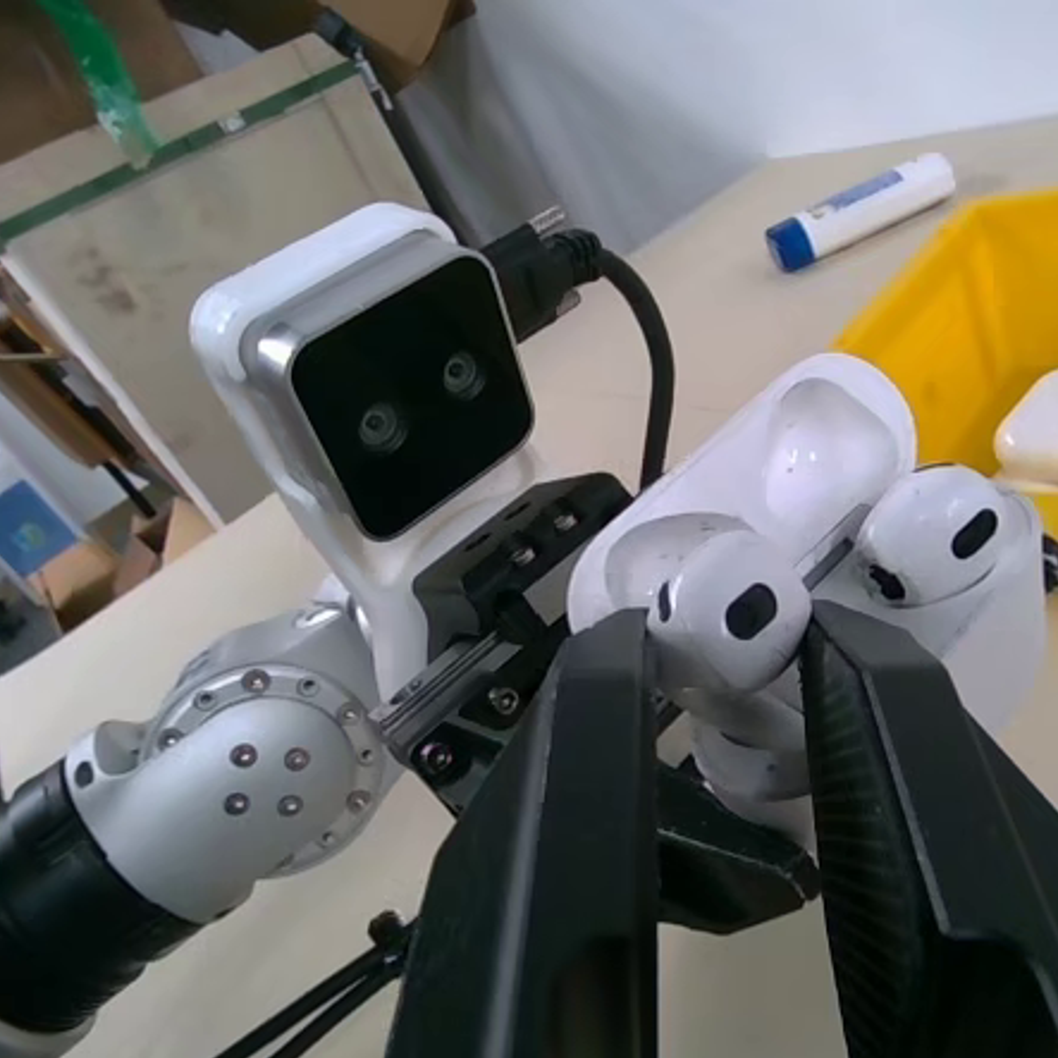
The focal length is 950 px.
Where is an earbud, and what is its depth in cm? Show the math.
Position in the image: (734, 603)
Edge pixels: (650, 611), (808, 611)
Apparent span = 808 − 650 = 158 px
Real span ≈ 1.7 cm
Distance = focal length × real span ÷ apparent span = 950 × 1.7 ÷ 158 = 10.2 cm
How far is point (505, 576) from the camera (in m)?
0.176
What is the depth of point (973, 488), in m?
0.122
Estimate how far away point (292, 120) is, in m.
1.082
